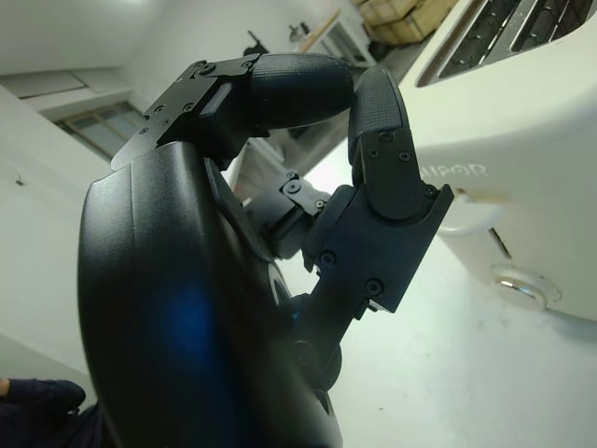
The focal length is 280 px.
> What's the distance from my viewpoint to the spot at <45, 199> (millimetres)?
2029
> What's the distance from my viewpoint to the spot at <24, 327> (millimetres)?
1467
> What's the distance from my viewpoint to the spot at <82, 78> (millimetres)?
3408
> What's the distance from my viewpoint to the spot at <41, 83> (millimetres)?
2890
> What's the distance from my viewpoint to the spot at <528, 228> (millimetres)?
136
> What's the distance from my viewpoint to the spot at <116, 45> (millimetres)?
3520
